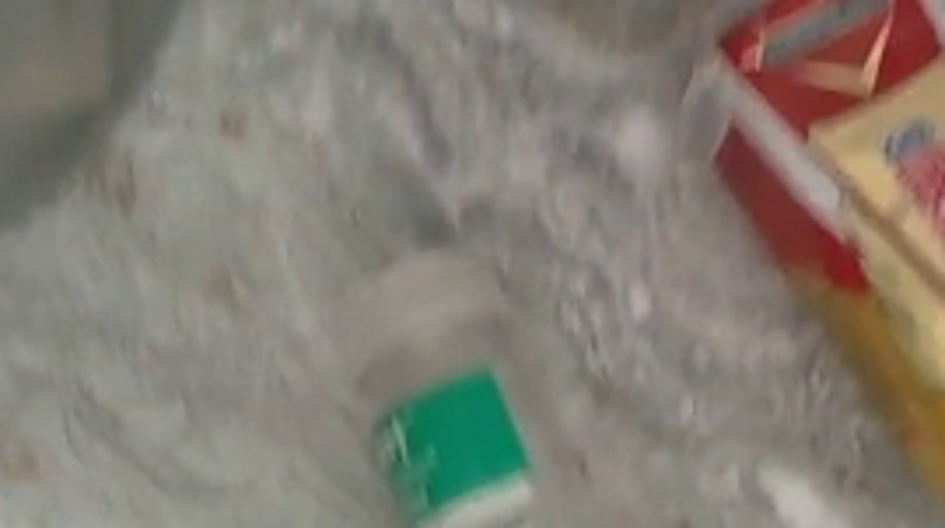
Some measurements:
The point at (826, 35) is 6 cm above the floor.
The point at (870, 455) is 0 cm above the floor.
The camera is 35 cm above the floor.
